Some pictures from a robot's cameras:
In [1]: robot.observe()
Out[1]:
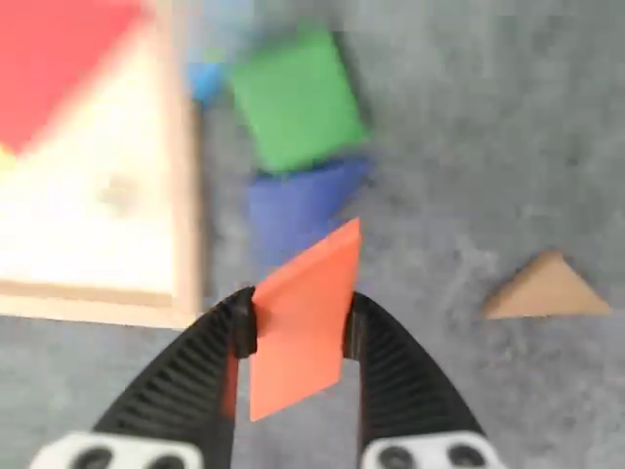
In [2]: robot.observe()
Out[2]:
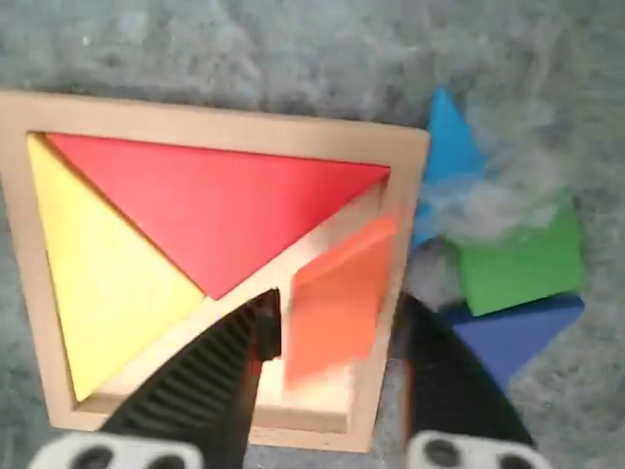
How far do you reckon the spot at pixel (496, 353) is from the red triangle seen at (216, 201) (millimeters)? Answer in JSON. {"answer_mm": 107}
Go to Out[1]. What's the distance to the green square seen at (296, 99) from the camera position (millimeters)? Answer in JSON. {"answer_mm": 145}
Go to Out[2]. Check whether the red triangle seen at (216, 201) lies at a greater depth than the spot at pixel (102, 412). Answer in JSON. {"answer": false}
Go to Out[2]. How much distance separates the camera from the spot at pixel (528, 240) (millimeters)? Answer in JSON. {"answer_mm": 136}
